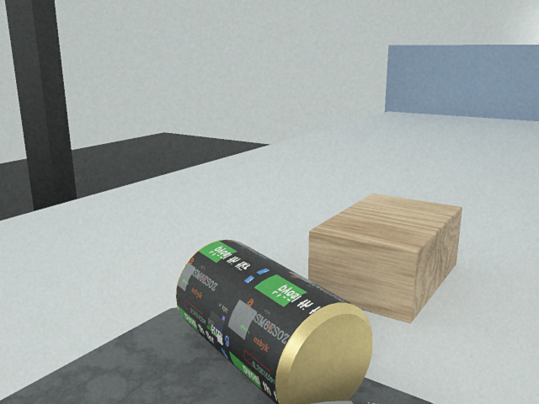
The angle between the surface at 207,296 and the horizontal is 63 degrees.
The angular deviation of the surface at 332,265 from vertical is 0 degrees.
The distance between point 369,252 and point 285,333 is 14.1cm.
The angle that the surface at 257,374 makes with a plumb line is 9 degrees.
